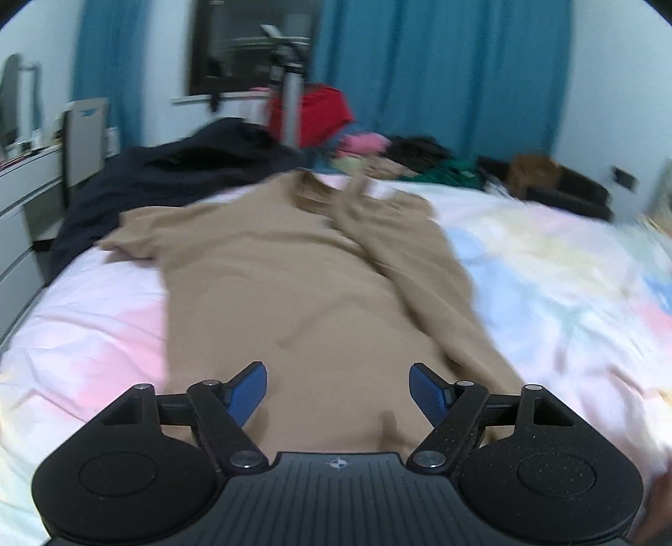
(1) How far from the dark garment located at [177, 168] is the red cloth located at [319, 114]?
Solution: Best guess: 0.885 metres.
(2) checking depth order, the dark garment located at [177, 168] or the tan shirt located at [294, 290] nearer the camera?
Solution: The tan shirt, I think.
(3) I wonder if the red cloth located at [319, 114] is further away from the camera than the pastel bedsheet located at [546, 273]. Yes or no?
Solution: yes
(4) How far away does the surface at [511, 420] sit from the point where this was shot?
Solution: Roughly 0.085 metres.
(5) Which of the surface at [186, 333] and the surface at [474, 114] is the camera farther from?
Solution: The surface at [474, 114].
(6) How much distance separates the camera from the surface at [222, 77]?
Solution: Around 1.377 metres.
